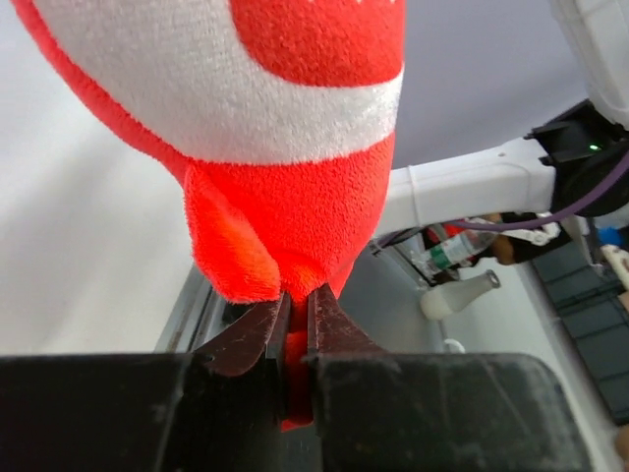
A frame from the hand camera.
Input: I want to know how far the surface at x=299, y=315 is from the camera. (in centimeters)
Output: About 12.0 cm.
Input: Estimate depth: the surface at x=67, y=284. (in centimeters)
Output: 29.0 cm or so.
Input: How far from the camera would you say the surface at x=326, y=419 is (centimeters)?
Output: About 3.2 cm from the camera.
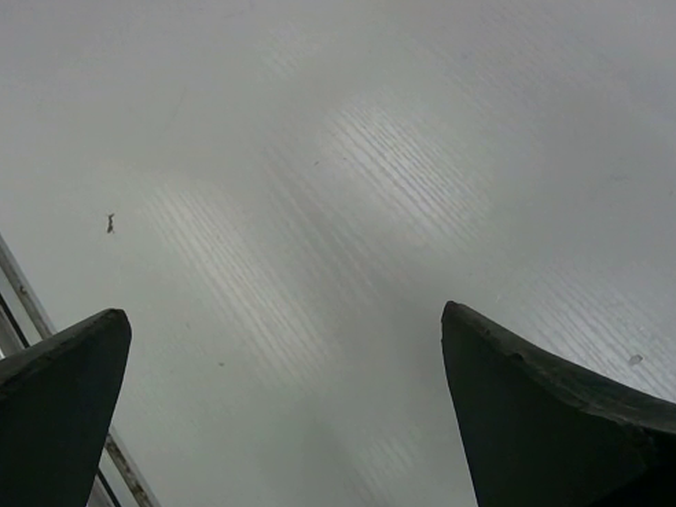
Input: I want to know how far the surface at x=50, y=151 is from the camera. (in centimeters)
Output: About 34.7 cm.
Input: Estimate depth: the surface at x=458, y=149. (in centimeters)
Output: 27.6 cm or so.
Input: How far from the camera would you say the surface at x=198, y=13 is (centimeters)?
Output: About 33.0 cm from the camera.
